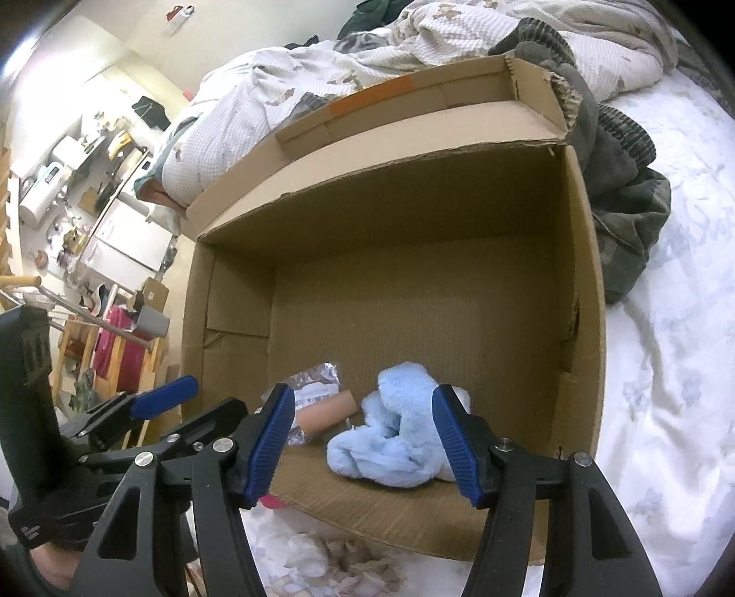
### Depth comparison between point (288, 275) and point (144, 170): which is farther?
point (144, 170)

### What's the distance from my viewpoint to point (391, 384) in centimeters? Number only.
17.2

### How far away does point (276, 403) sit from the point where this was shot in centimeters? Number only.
9.7

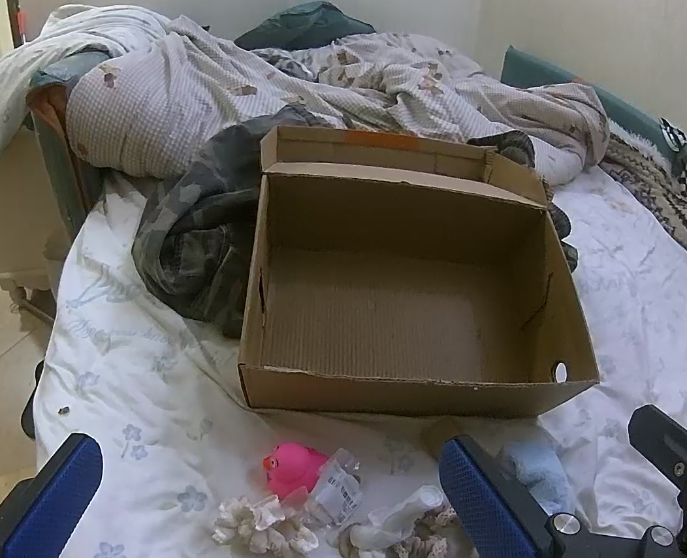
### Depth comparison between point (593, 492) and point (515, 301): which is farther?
point (515, 301)

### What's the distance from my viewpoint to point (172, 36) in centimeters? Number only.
72.3

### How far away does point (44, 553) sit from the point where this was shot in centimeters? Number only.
5.5

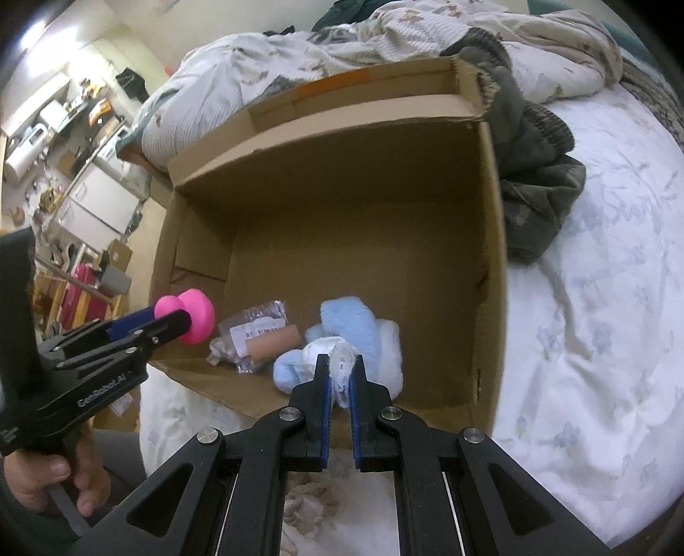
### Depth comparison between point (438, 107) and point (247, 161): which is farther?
point (247, 161)

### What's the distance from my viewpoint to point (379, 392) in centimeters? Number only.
9.0

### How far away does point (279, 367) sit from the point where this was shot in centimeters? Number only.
18.2

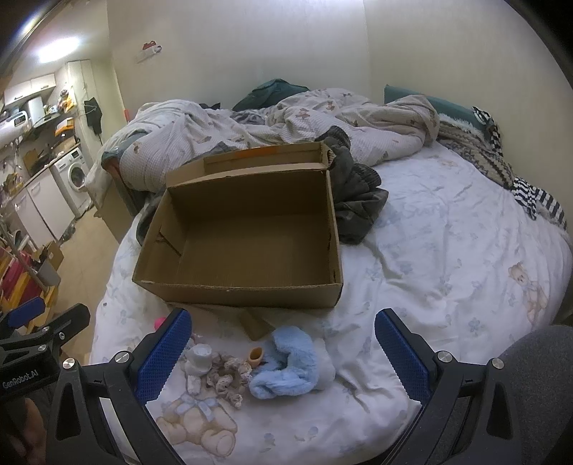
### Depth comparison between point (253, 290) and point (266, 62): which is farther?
point (266, 62)

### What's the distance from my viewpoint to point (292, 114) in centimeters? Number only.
59.2

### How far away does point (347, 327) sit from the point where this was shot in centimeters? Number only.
25.1

